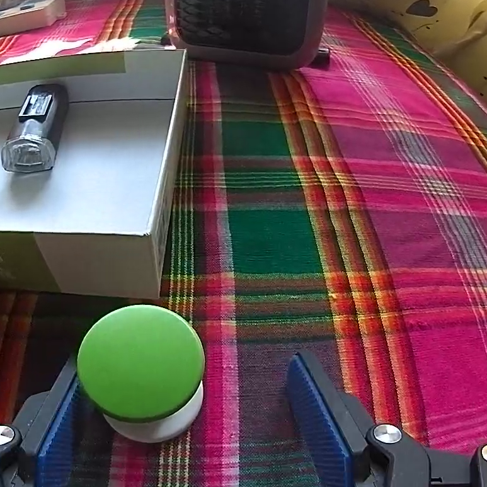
As seen in the frame, should the green-topped round knob be carried up or down to reach the cardboard box at (x=4, y=234)?
Up
Estimate the width of the green-topped round knob: is it above 0.7 in?
Yes
Which way must the pink-and-green plaid cloth at (x=358, y=214) move to reach the cardboard box at (x=4, y=234), left or right?
Left
Across the image, toward the cardboard box at (x=4, y=234), which way does the green-topped round knob need to go? Left or right?
Left
To be placed on the pink-and-green plaid cloth at (x=358, y=214), does the green-topped round knob have to go down or up in the frame?
Up
Relative to where the pink-and-green plaid cloth at (x=358, y=214) is, is the green-topped round knob closer to the lens or farther from it?
Closer
With respect to the camera, is the pink-and-green plaid cloth at (x=358, y=214) moved farther or closer when it's brought to the cardboard box at (x=4, y=234)?
Closer
